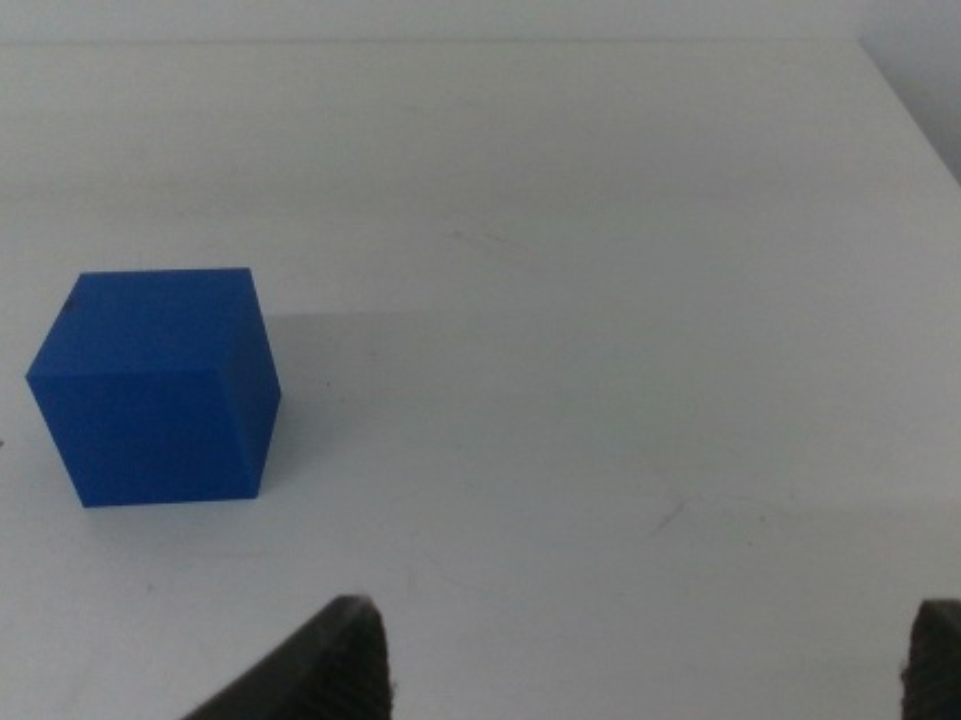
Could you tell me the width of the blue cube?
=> 0.072 m
